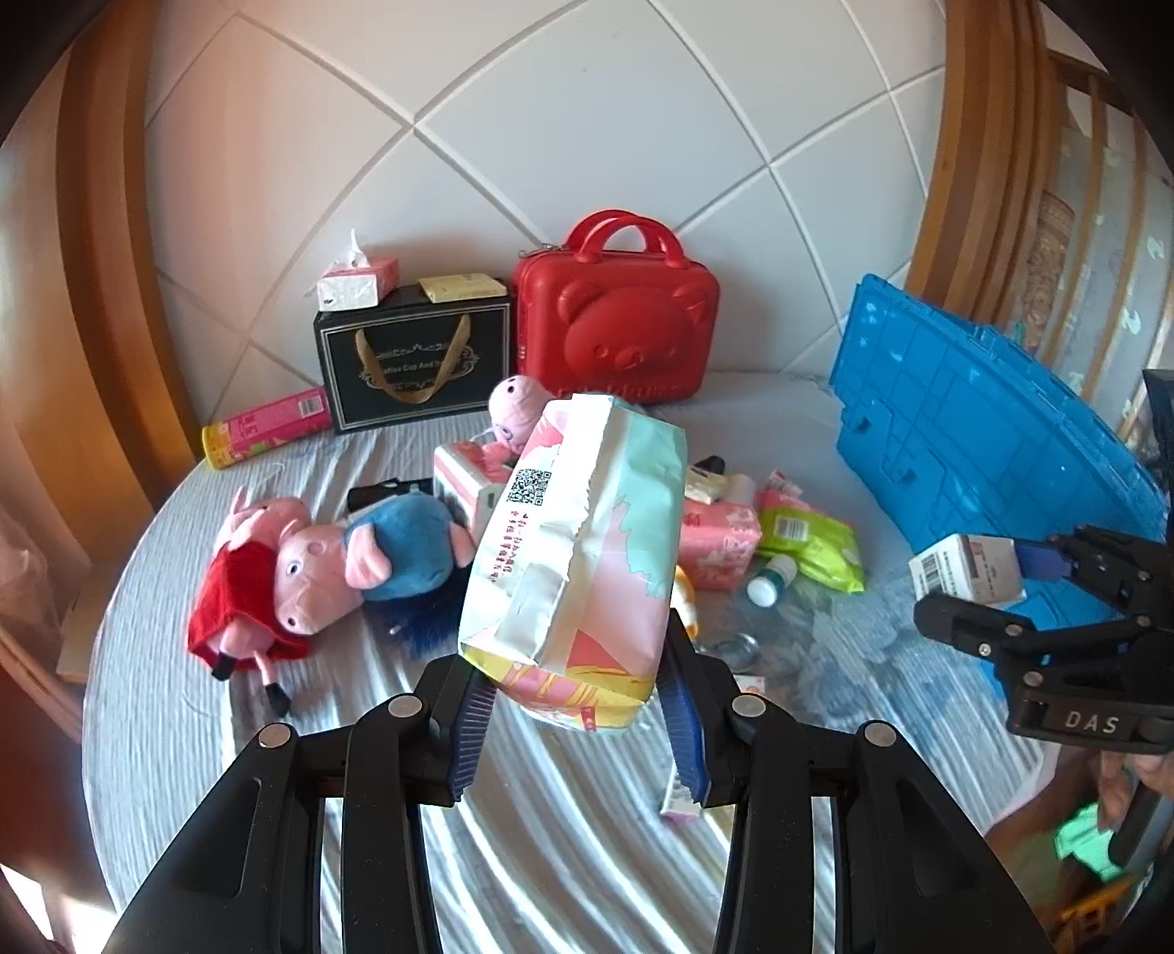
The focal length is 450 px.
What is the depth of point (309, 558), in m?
0.335
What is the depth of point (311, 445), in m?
0.584
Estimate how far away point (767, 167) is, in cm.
60.5
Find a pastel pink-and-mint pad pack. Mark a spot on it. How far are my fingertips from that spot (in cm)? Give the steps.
Where the fingertips would meet: at (580, 619), depth ≈ 13.1 cm
Pastel pink-and-mint pad pack: at (578, 543), depth ≈ 9.8 cm
Ahead = object depth - fingertip depth = 9.8 - 13.1 = -3.3 cm
Right of the fingertips ≈ 0.0 cm
Down from the fingertips ≈ -2.6 cm
Distance = √(ahead² + right² + down²) = √((-3.3)² + 0.0² + (-2.6)²) = 4.2 cm
